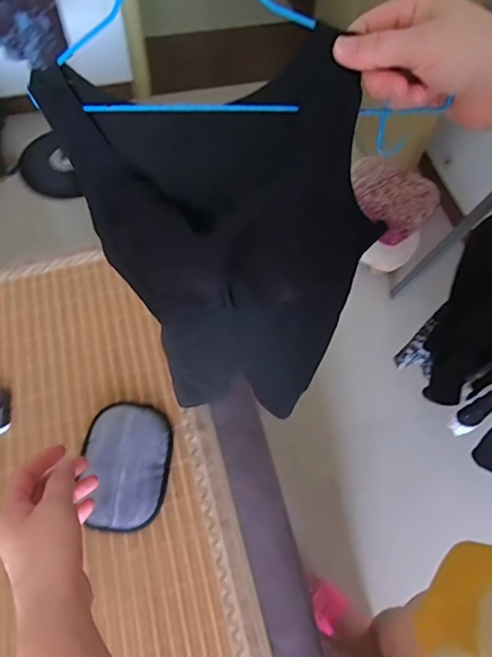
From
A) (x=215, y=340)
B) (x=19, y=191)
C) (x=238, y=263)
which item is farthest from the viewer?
(x=19, y=191)

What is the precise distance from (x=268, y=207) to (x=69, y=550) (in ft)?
1.059

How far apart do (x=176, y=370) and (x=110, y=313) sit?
0.777 feet

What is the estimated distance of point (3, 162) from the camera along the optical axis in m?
1.642

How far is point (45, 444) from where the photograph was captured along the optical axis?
2.668 ft

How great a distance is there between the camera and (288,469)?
4.351ft

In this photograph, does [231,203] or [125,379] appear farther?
[125,379]

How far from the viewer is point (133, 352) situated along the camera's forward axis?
90.0 centimetres

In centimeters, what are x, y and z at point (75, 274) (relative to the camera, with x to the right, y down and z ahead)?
(-32.7, -10.4, 95.6)

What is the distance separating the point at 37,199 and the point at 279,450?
1.180 m

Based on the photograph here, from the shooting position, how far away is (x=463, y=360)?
2.658ft

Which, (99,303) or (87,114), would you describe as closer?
(87,114)

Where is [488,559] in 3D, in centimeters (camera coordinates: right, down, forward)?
(27.8, 26.4, 57.0)

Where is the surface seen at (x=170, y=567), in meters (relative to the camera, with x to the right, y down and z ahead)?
(-0.113, 0.354, 0.738)

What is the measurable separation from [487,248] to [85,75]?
1469 millimetres

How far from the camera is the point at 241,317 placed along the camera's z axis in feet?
2.006

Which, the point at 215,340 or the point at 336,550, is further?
the point at 336,550

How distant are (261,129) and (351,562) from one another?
1.168 m

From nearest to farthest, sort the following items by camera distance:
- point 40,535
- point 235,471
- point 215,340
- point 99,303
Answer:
point 40,535 < point 215,340 < point 235,471 < point 99,303

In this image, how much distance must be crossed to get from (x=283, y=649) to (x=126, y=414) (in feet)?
1.360

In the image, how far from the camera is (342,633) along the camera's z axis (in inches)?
41.80

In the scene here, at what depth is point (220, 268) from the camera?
1.790 ft

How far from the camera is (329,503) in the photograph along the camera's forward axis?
130.6 centimetres
